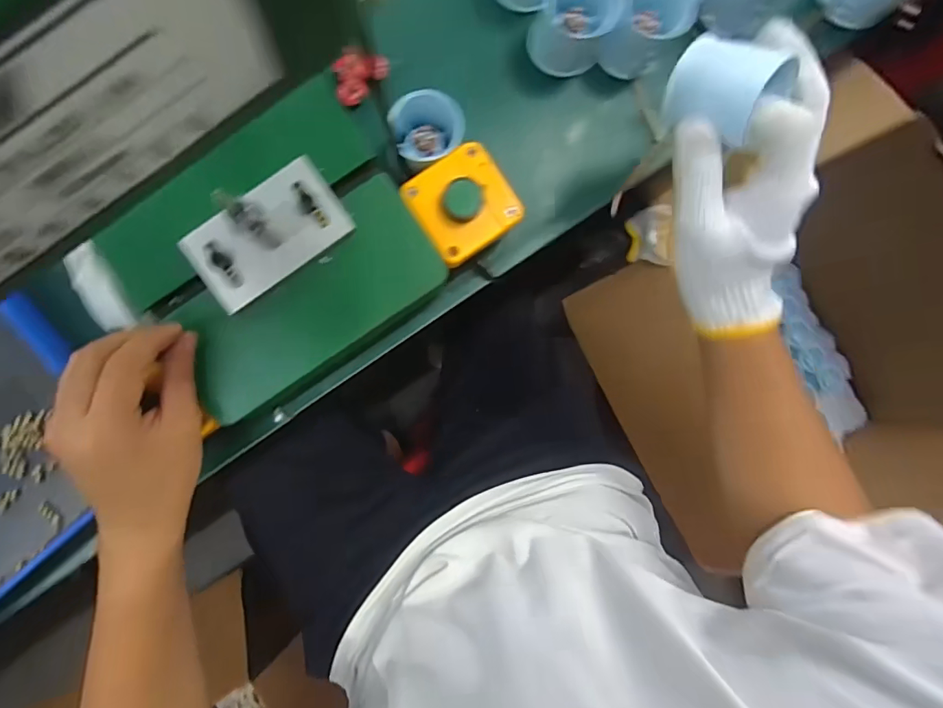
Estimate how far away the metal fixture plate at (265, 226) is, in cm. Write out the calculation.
Opposite edges: (198, 276), (329, 185)
Physical size ≈ 10.5 cm
Apparent size = √((329 - 198)² + (276 - 185)²) = 160 px
Focal length ≈ 480 px
Depth = focal length × physical size / apparent size = 480 × 10.5 / 160 = 31.5 cm
